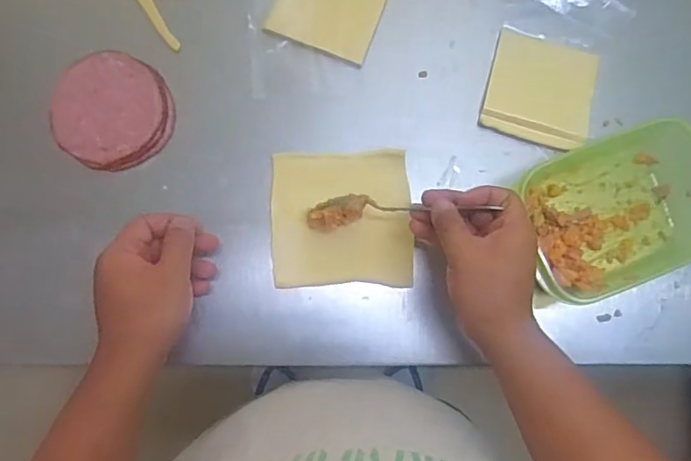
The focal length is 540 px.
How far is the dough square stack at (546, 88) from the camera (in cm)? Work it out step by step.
Opposite edges: (489, 76), (591, 106)
True span ≈ 10.6 cm
Apparent span = √((591 - 489)² + (106 - 76)²) = 106 px
Distance = focal length · true span / apparent span = 540 · 10.6 / 106 = 54.0 cm
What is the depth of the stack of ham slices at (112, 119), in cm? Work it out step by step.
Opposite edges: (50, 112), (175, 112)
True span ≈ 11.5 cm
Apparent span = 175 - 50 = 125 px
Distance = focal length · true span / apparent span = 540 · 11.5 / 125 = 49.7 cm
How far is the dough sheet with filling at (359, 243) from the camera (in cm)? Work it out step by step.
Opposite edges: (270, 219), (409, 219)
True span ≈ 12.7 cm
Apparent span = 409 - 270 = 139 px
Distance = focal length · true span / apparent span = 540 · 12.7 / 139 = 49.3 cm
